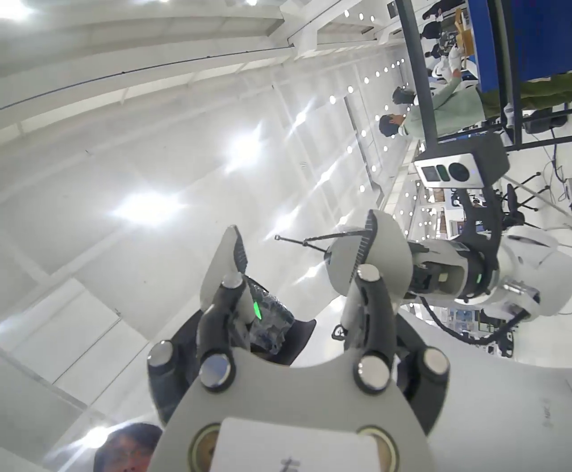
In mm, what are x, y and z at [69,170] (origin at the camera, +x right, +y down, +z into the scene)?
(-3816, -927, 3219)

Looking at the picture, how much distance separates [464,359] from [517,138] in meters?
1.044

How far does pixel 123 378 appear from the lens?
12.858 feet

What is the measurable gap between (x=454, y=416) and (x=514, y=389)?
107mm

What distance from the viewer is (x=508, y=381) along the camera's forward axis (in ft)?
0.984

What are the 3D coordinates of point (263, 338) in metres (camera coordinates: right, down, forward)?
(-0.070, 0.256, 0.473)

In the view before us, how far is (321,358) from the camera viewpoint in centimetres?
37.2

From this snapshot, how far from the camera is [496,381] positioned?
30.4cm

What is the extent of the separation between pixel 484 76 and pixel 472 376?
1.689 metres

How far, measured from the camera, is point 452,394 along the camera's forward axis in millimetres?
301

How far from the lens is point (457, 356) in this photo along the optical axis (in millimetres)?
339

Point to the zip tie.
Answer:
(321, 236)

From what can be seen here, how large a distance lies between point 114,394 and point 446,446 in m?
6.164

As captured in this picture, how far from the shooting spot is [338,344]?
36.6 centimetres

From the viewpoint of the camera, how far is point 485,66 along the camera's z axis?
1.174 meters
